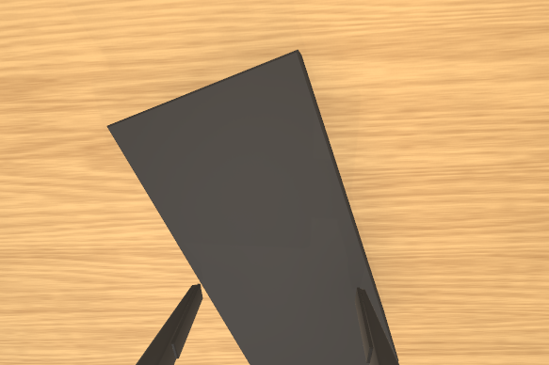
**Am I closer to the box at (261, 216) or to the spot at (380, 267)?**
the box

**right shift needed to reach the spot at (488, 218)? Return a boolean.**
true

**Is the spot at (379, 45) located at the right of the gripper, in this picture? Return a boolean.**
true

